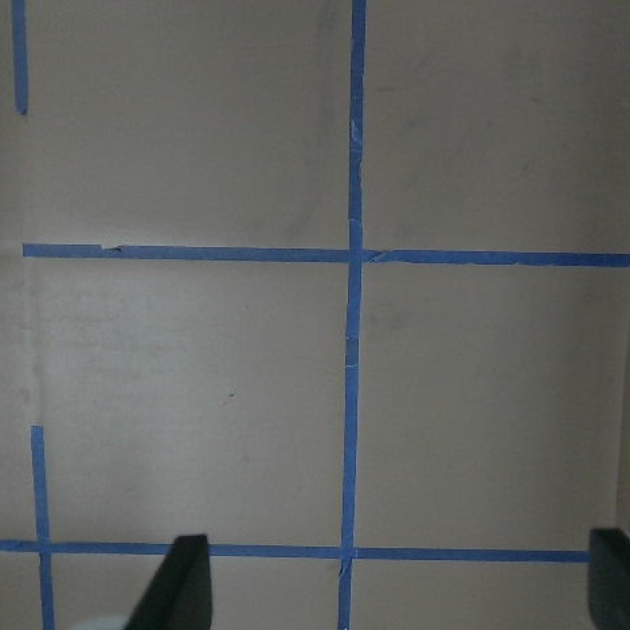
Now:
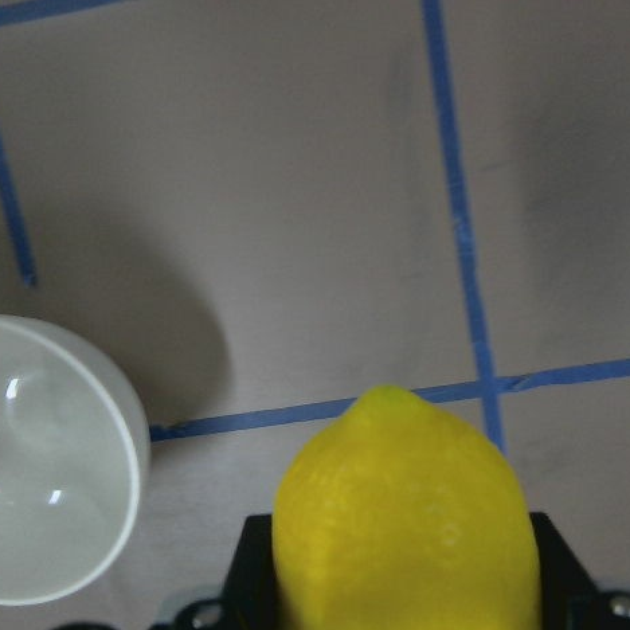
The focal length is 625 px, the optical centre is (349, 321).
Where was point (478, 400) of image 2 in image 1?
[346, 265]
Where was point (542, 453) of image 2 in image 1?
[388, 314]
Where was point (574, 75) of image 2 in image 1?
[448, 35]
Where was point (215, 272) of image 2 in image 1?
[166, 130]
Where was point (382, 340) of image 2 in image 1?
[283, 205]
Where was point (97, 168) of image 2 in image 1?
[91, 34]
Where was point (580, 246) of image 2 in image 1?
[437, 160]
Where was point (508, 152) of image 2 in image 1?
[395, 81]
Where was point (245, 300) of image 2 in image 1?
[185, 156]
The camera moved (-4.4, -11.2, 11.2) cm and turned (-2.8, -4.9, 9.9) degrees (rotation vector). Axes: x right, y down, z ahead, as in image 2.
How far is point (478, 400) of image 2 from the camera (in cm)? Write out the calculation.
In image 1: (346, 265)
Lens distortion: small
With the camera's turn undone = (346, 265) rotated by (2.8, 4.9, -9.9) degrees = (387, 231)
Shift in y = 231 - 400 = -169 px
Pixels from centre = 231 - 321 = -90 px
Depth = (focal length * move down - pixels from centre * move ahead) / shift = (625 * (-11.2) - (-90) * 11.2) / (-169) = (-7000 - (-1008)) / (-169) = -5992 / (-169) = 35.5 cm
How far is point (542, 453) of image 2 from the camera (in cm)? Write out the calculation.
In image 1: (388, 314)
Lens distortion: small
With the camera's turn undone = (388, 314) rotated by (2.8, 4.9, -9.9) degrees = (437, 272)
Shift in y = 272 - 453 = -181 px
Pixels from centre = 272 - 321 = -49 px
Depth = (focal length * move down - pixels from centre * move ahead) / shift = (625 * (-11.2) - (-49) * 11.2) / (-181) = (-7000 - (-548.8)) / (-181) = -6451.2 / (-181) = 35.6 cm
